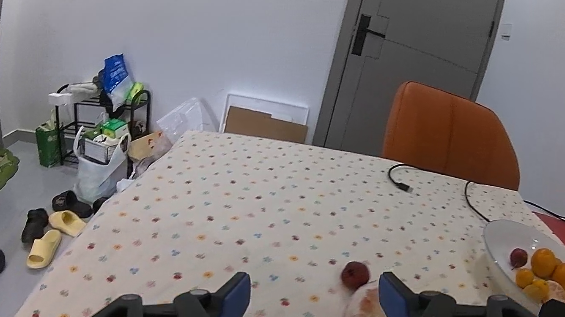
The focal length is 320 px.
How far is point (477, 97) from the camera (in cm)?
165.8
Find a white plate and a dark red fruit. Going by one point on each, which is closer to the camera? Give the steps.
White plate: at (503, 235), depth ≈ 37.4 cm
Dark red fruit: at (355, 275), depth ≈ 26.4 cm
Compare the depths: 26.4 < 37.4
Closer: dark red fruit
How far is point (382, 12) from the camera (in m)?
1.436
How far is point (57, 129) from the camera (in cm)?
144.6
